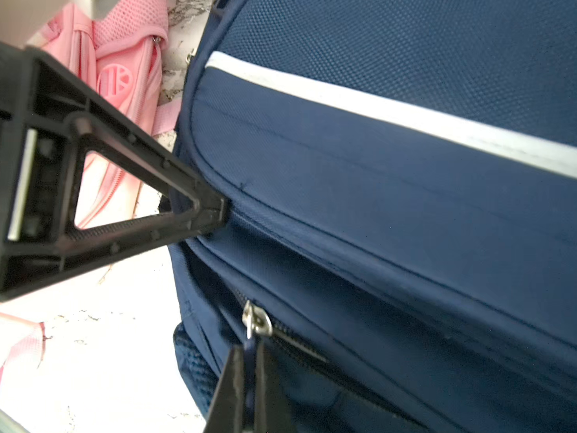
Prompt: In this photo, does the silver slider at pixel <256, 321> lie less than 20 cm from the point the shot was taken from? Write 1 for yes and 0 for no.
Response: 1

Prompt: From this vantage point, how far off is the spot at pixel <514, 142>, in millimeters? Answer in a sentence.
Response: The estimated depth of the spot at pixel <514, 142> from the camera is 92 mm.

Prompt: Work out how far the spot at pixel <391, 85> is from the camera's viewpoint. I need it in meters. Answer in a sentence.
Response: The depth of the spot at pixel <391, 85> is 0.102 m.

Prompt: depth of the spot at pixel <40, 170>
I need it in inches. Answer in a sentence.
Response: The spot at pixel <40, 170> appears at a camera distance of 2.8 in.

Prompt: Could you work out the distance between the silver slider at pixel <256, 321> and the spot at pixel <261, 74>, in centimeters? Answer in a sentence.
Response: Going straight from the silver slider at pixel <256, 321> to the spot at pixel <261, 74> covers 10.1 cm.

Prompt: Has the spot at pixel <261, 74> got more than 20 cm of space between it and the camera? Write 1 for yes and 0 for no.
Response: 0

